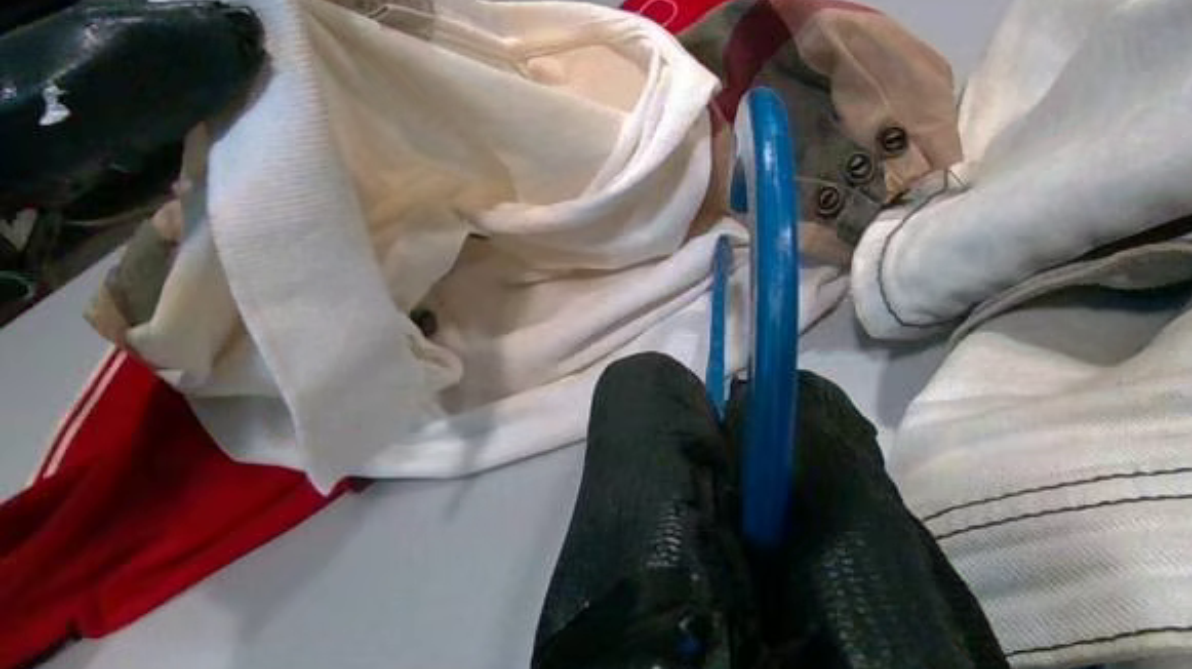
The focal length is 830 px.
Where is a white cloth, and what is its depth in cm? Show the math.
Pixel: (489, 165)
Edges: (320, 484), (486, 0)
Size in the image = sqrt((486 - 320)^2 + (484 - 0)^2) = 512 px
True size: about 15.5 cm
Distance = focal length * true size / size in the image = 830 * 15.5 / 512 = 25.1 cm
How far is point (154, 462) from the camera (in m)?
0.32
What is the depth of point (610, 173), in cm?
27.0
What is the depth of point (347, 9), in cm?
21.1
